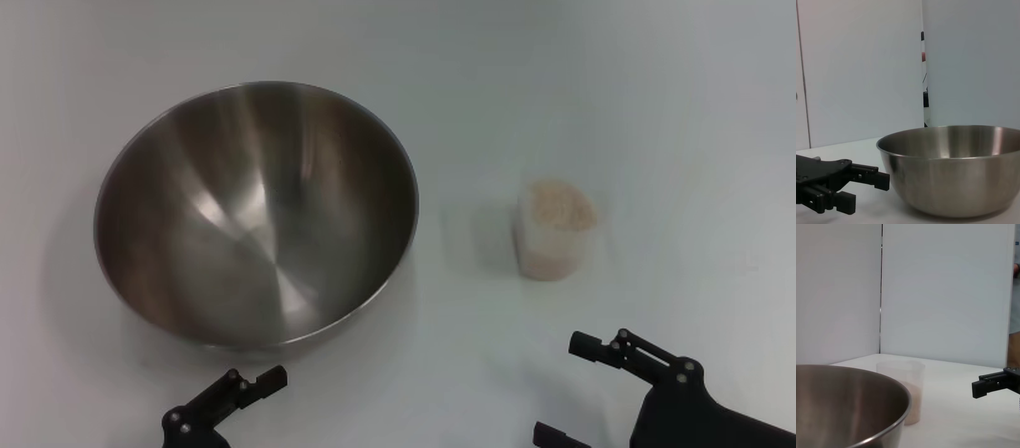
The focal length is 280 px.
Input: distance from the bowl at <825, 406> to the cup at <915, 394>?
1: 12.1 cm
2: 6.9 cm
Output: 1
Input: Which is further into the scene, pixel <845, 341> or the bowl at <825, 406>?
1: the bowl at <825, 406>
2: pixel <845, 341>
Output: 2
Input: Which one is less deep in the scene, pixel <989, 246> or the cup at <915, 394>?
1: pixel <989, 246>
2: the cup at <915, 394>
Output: 2
